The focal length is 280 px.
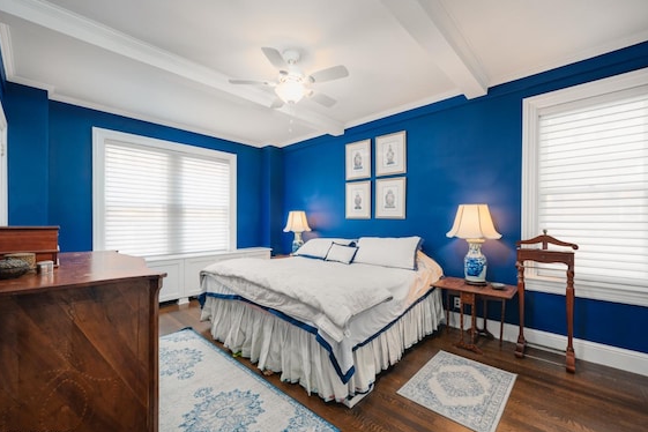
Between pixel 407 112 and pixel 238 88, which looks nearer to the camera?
pixel 238 88

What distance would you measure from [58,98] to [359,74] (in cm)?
347

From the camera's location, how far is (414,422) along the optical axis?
5.68 feet

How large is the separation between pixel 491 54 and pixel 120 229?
467cm

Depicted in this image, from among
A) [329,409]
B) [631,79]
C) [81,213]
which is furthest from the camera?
[81,213]

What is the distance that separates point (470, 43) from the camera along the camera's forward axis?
235 cm

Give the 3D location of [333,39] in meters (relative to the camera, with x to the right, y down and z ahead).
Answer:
(0.07, -1.38, 2.24)

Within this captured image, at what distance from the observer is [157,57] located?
92.4 inches

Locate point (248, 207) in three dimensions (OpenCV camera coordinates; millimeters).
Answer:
(-1403, -155, 5203)

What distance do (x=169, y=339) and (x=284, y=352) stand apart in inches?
55.9

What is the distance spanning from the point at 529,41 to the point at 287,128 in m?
3.13

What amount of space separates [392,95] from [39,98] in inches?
149

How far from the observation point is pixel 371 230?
4050mm

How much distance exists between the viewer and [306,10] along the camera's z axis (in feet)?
6.33

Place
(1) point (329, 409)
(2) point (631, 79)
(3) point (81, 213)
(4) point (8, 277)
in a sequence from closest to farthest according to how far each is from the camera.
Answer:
(4) point (8, 277) < (1) point (329, 409) < (2) point (631, 79) < (3) point (81, 213)

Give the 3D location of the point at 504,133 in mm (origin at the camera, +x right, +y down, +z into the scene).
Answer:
(1837, -841, 2950)

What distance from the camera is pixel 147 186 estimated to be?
397 cm

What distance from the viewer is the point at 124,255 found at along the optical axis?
1652 millimetres

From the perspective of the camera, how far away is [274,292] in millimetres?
2237

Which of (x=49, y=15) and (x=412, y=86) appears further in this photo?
(x=412, y=86)

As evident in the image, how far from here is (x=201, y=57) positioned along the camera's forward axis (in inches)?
96.1

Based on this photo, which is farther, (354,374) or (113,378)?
(354,374)

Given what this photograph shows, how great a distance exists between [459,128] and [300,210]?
9.12ft
